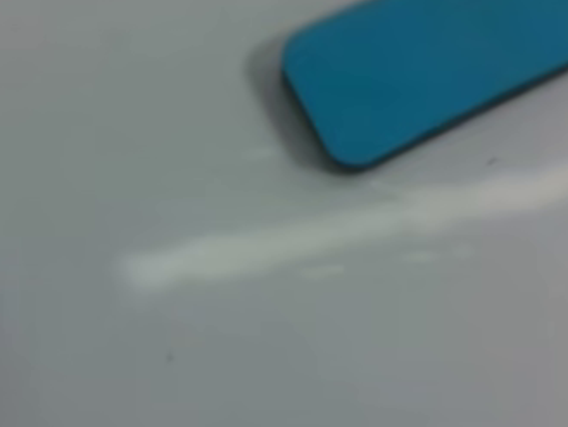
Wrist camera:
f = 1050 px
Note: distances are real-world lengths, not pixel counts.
Operator: What's the length of the vector from the spot at <249, 420> to the spot at <239, 158>? Reply in plain English.
Robot: Roughly 9 cm.
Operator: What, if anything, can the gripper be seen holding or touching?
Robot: No gripper is visible in the photo, and nothing is seen being held or touched by one.
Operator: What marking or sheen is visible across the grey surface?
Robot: A pale, blurry streak that looks like reflected light runs across the surface.
Operator: Please verify whether the lens is less than 73 cm from the eraser @ <458, 37>.
Robot: yes
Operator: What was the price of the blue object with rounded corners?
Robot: The photo cannot show its price.
Operator: From the spot at <232, 170>, how far is the eraser @ <458, 37>? Reply in plain English.
Robot: That's roughly 9 cm.
